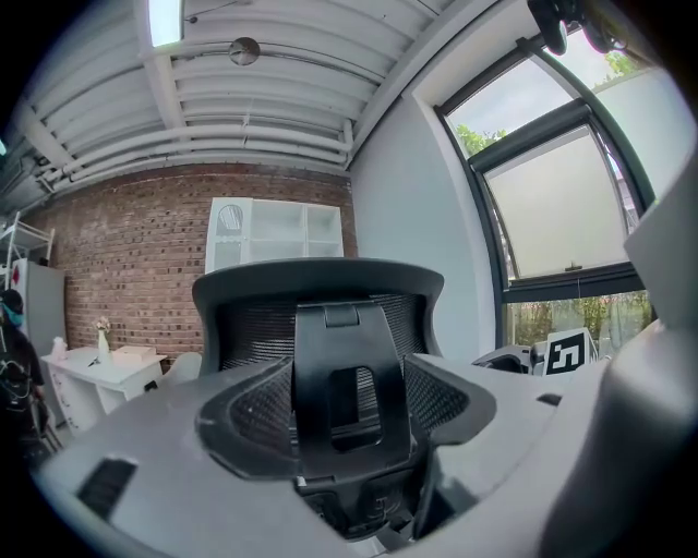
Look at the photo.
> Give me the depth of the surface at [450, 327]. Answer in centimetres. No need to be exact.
81cm
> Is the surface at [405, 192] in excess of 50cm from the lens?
Yes
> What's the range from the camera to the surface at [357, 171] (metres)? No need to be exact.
1.68m
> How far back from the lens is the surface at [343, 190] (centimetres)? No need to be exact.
179cm
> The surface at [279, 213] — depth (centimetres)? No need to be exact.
128cm
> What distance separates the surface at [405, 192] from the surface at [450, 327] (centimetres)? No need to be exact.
95cm
